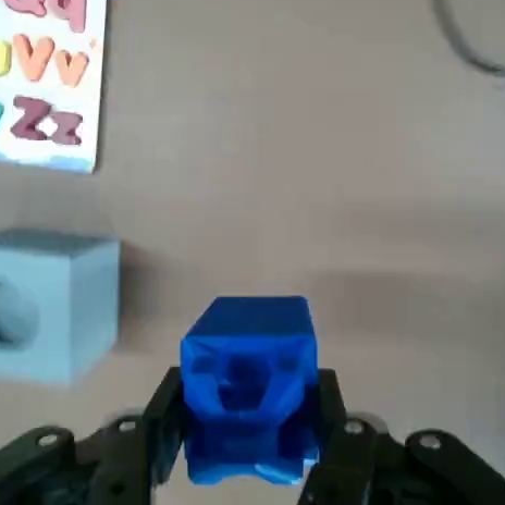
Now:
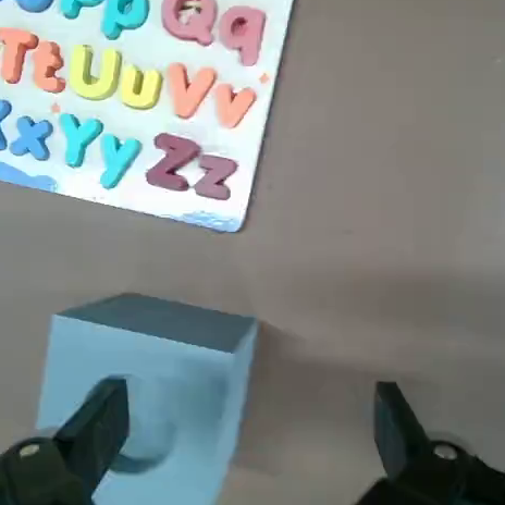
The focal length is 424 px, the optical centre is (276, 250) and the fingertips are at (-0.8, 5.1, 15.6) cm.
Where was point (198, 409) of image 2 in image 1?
[52, 300]
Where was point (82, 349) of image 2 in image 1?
out of view
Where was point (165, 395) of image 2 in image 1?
[28, 293]
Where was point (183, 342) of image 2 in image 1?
[33, 253]
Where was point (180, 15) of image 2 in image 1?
out of view
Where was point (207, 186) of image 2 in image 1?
[61, 137]
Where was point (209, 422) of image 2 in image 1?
[62, 309]
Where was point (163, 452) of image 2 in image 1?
[33, 333]
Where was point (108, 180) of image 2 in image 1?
out of view
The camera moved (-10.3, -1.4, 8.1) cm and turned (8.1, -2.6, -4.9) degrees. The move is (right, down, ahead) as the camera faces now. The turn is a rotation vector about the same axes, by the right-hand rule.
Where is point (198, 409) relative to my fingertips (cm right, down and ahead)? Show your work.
Same point in image 1: (52, 300)
Lens distortion: small
Corrected for the turn = (52, 300) rotated by (-8.1, 2.6, 4.9) degrees = (65, 341)
Shift in x = 65 - 198 = -133 px
Pixels from centre = 65 - 276 = -211 px
Depth = (focal length * move right - pixels from centre * move ahead) / shift = (424 * (-10.3) - (-211) * 8.1) / (-133) = (-4367.2 - (-1709.1)) / (-133) = -2658.1 / (-133) = 20.0 cm
Right of the camera = (x - centre x) * depth / focal length = (198 - 276) * 20.0 / 424 = -3.7 cm
Down from the camera = (y - centre y) * depth / focal length = (409 - 250) * 20.0 / 424 = 7.5 cm
Offset = (right, down, depth) - fingertips = (-3.7, 7.5, 20.0) - (-0.8, 5.1, 15.6) = (-2.9, 2.4, 4.4) cm
Between the fingers? no
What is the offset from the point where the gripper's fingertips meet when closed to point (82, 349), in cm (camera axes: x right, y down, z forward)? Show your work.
Same point in image 1: out of view, so can't triangulate
Depth by eye ≈ 20.0 cm
Right of the camera = (x - centre x) * depth / focal length = (82 - 276) * 20.0 / 424 = -9.2 cm
Down from the camera = (y - centre y) * depth / focal length = (349 - 250) * 20.0 / 424 = 4.7 cm
Offset = (right, down, depth) - fingertips = (-9.2, 4.7, 20.0) - (-0.8, 5.1, 15.6) = (-8.4, -0.4, 4.4) cm
Between the fingers? no
